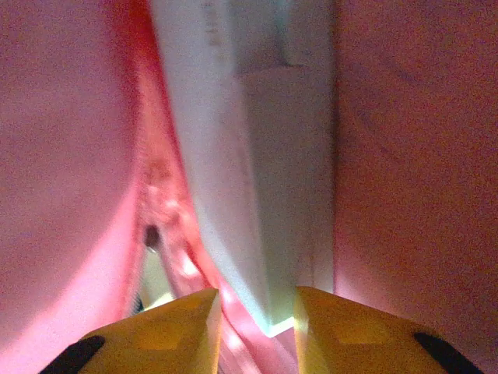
fingertips to the white box at (x=257, y=156) ... 0.048 m
